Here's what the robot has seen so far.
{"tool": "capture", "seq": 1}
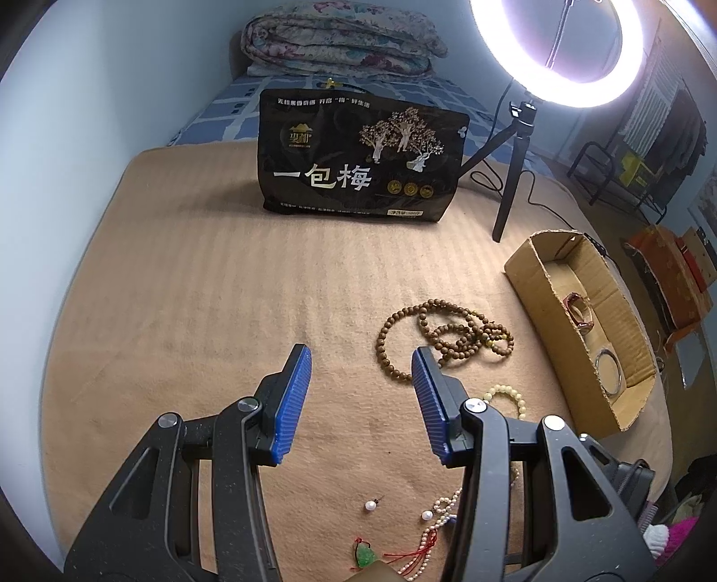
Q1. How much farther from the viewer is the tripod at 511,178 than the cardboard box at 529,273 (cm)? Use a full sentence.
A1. With the cardboard box at 529,273 set to zero depth, the tripod at 511,178 sits at 4.8 centimetres.

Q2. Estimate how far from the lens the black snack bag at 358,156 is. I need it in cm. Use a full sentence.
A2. In camera coordinates, the black snack bag at 358,156 has a depth of 28.8 centimetres.

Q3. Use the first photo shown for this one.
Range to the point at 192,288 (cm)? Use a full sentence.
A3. The estimated depth of the point at 192,288 from the camera is 24.4 centimetres.

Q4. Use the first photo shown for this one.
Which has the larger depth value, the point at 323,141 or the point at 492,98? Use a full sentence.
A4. Between the point at 323,141 and the point at 492,98, the one lying at greater depth is the point at 492,98.

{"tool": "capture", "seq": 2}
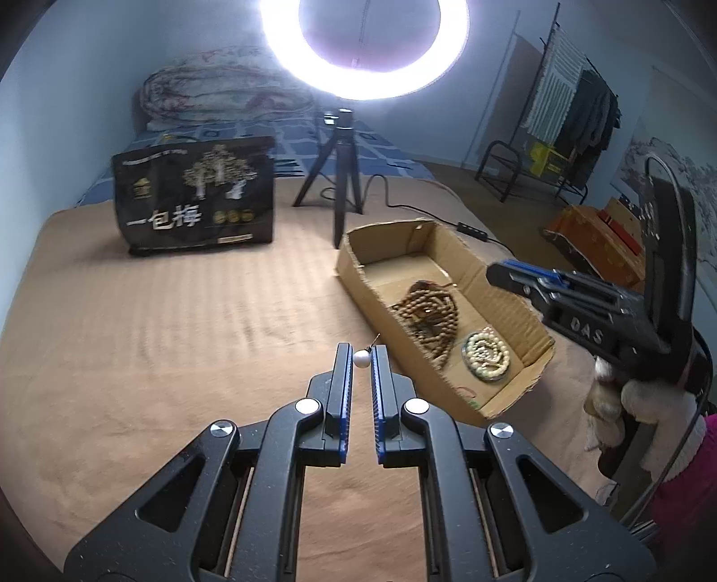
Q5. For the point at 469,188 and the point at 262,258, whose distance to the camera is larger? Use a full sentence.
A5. Measured from the camera, the farther of the point at 469,188 and the point at 262,258 is the point at 469,188.

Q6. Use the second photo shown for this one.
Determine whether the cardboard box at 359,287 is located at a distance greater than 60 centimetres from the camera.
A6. No

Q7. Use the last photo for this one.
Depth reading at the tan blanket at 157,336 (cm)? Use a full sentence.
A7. The tan blanket at 157,336 has a depth from the camera of 23.7 centimetres.

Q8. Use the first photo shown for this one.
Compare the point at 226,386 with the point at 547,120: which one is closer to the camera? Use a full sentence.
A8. Of the point at 226,386 and the point at 547,120, the lower depth value goes to the point at 226,386.

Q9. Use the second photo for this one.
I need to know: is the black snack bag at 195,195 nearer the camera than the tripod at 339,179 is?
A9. Yes

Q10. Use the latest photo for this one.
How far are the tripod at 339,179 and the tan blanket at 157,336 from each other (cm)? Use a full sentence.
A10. The tripod at 339,179 and the tan blanket at 157,336 sit about 31.5 centimetres from each other.

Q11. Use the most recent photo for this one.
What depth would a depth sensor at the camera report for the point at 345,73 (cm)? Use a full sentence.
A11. The photo places the point at 345,73 at a depth of 27.8 centimetres.

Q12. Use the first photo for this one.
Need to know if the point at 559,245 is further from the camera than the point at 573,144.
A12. No

